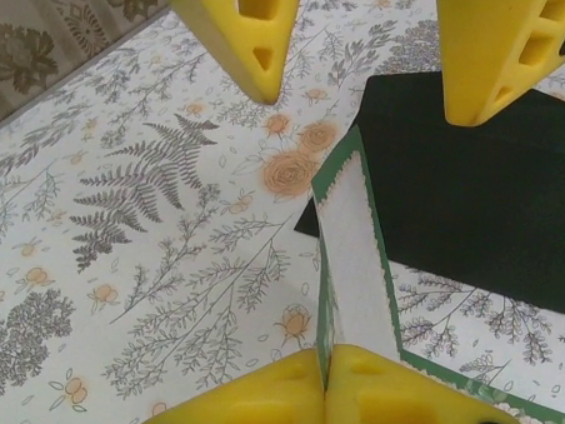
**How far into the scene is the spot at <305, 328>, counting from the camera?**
about 293 millimeters

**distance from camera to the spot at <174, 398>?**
about 285 millimeters

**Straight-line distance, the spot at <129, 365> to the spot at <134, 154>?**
about 181 millimeters

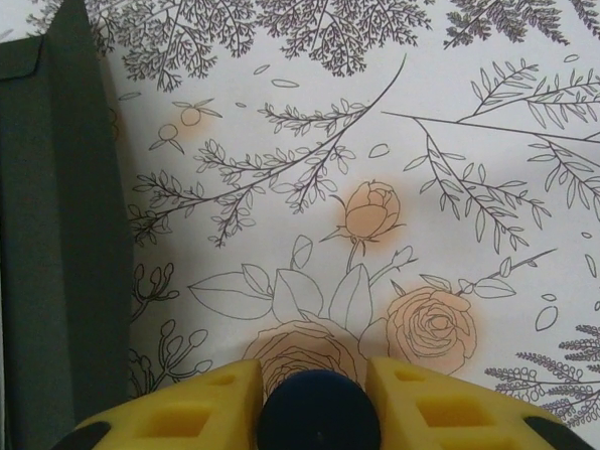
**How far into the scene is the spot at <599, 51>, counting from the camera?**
about 127 millimeters

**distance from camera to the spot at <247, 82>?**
about 133 millimeters

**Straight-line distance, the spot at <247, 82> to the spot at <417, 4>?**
about 65 millimeters

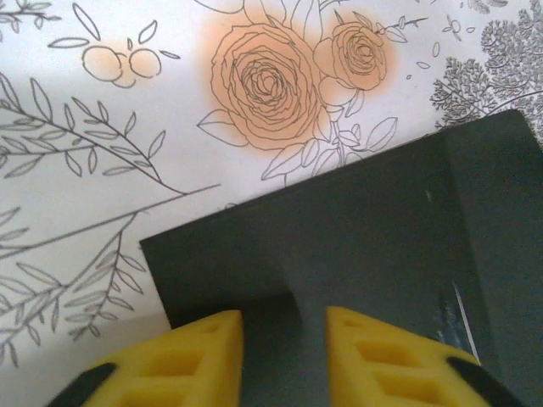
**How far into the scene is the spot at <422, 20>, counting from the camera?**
about 141 millimeters

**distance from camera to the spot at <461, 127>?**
about 147 millimeters

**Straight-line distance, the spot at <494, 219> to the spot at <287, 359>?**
about 118 millimeters

